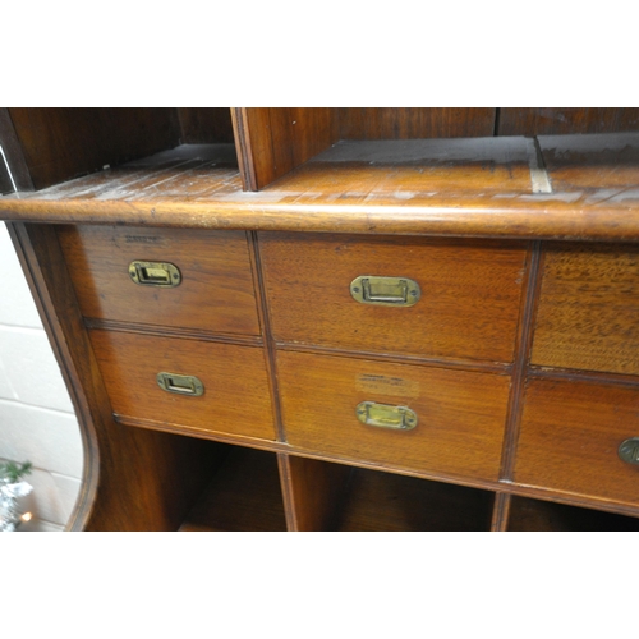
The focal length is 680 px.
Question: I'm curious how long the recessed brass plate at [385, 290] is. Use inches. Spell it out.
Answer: Three inches

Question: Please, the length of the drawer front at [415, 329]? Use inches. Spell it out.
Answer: Eleven inches

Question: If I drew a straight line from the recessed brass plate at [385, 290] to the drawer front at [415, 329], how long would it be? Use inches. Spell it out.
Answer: Two inches

